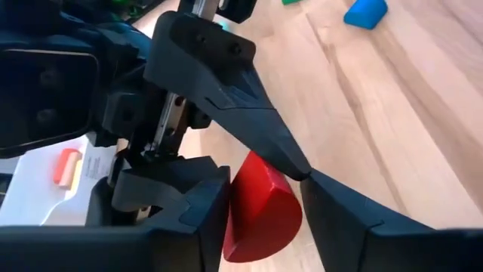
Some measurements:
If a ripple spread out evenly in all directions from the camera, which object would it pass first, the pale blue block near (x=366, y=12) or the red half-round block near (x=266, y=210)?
the red half-round block
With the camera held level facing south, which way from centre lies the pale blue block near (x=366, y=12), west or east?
west
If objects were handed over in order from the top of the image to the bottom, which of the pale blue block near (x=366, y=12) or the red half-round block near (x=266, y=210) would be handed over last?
the red half-round block
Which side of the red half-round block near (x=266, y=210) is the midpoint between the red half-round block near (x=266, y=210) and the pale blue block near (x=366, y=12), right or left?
right
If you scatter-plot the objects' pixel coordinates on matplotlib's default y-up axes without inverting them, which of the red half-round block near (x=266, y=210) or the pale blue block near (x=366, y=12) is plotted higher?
the red half-round block
